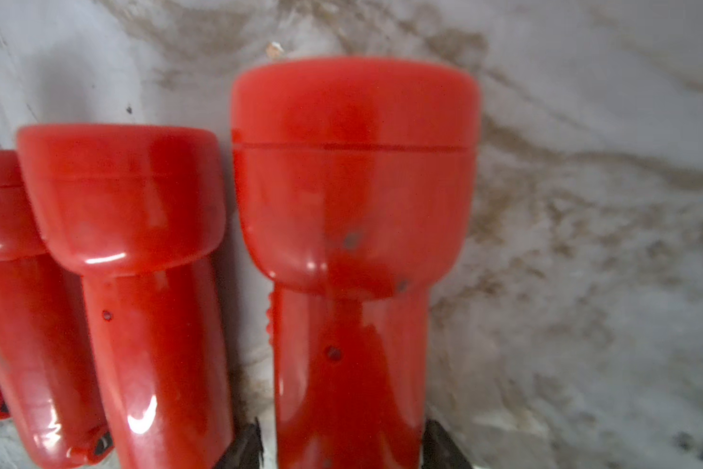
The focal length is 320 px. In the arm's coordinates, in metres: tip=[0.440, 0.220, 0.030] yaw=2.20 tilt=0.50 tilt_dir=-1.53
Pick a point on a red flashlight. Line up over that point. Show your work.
Red flashlight: at (123, 186)
Spot straight below the gripper: (343, 440)
Error right in the picture ≈ -0.043 m
Error up in the picture ≈ 0.068 m
Picture right, in the arm's axes = (cos(yaw), sin(yaw)) = (cos(2.20), sin(2.20)) = (-0.589, 0.808)
Picture up, in the arm's axes = (-sin(yaw), cos(yaw)) = (-0.808, -0.589)
Move = error right × picture right + error up × picture up = -0.043 × (-0.589, 0.808) + 0.068 × (-0.808, -0.589) = (-0.030, -0.075) m
Target = tip + move = (0.440, 0.220) + (-0.030, -0.075) = (0.410, 0.145) m
Distance to move = √((-0.030)² + (-0.075)²) = 0.081 m
Already lined up (within 0.02 m)? 0.081 ≥ 0.02, so no
